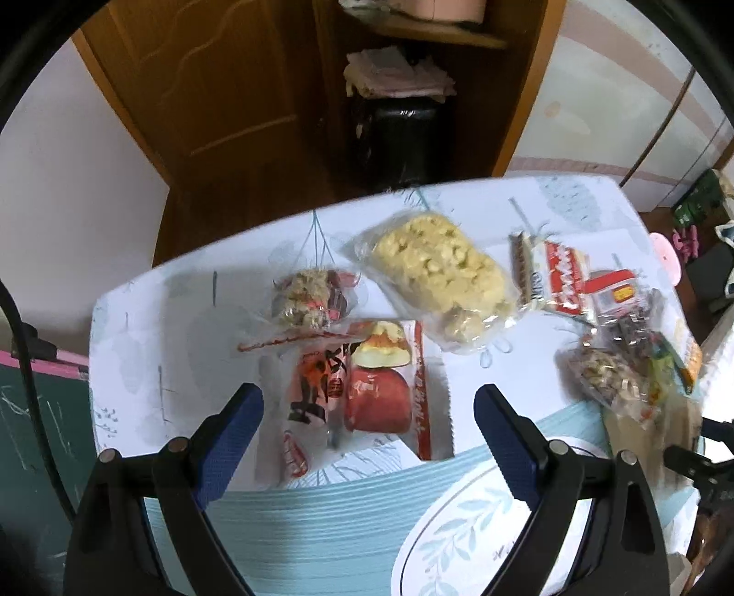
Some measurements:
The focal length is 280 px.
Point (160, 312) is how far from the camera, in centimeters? Around 19.6 centimeters.
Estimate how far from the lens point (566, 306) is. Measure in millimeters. 166 millimeters from the camera.
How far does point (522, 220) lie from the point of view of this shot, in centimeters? Roughly 20.8 centimeters.
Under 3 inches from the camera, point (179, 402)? no
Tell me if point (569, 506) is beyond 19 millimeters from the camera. yes
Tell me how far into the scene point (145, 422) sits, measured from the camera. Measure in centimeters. Around 16.5 centimeters.
